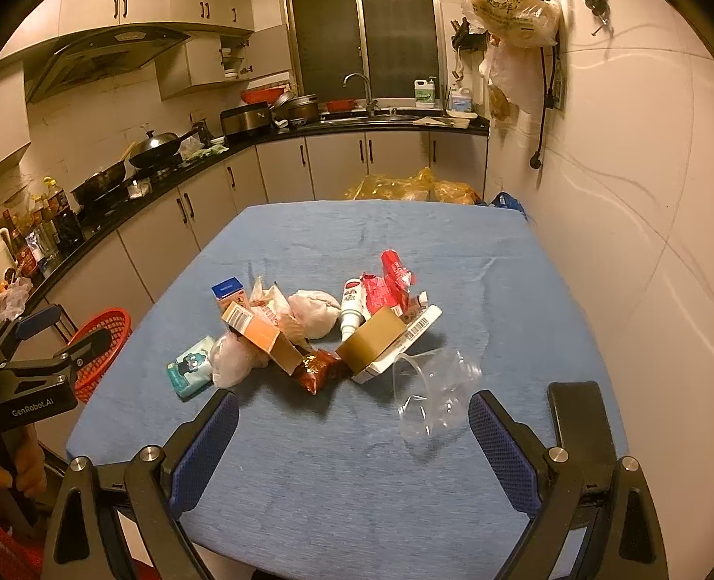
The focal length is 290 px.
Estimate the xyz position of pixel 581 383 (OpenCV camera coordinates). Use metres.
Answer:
(0.259, 0.102, 0.250)

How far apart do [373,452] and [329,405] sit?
0.068 m

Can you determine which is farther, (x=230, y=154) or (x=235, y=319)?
(x=230, y=154)

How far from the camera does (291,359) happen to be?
0.265 m

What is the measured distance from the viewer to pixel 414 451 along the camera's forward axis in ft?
0.763

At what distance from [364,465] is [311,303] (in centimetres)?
18.9

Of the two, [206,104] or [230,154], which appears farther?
[206,104]

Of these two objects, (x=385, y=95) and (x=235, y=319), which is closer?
(x=235, y=319)

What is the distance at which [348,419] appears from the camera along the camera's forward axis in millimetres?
264

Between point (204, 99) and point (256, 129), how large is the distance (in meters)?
0.684

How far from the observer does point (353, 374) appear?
30.1 centimetres

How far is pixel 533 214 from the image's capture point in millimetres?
801

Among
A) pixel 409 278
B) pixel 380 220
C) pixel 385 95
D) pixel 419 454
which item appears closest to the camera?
pixel 419 454

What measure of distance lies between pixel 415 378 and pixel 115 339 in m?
0.590

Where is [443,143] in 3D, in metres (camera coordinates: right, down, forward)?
(0.481, -0.827, 1.444)

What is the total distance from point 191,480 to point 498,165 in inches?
59.32

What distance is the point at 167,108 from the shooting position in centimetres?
135.7

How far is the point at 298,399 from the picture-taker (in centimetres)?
28.5

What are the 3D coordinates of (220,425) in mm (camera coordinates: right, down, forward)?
(-49, 48, 89)

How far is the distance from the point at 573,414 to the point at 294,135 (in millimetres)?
1837

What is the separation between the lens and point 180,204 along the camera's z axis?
3.701ft

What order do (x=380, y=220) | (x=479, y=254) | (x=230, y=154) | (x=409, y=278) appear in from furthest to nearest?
(x=230, y=154), (x=380, y=220), (x=479, y=254), (x=409, y=278)

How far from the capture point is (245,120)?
1.513 metres
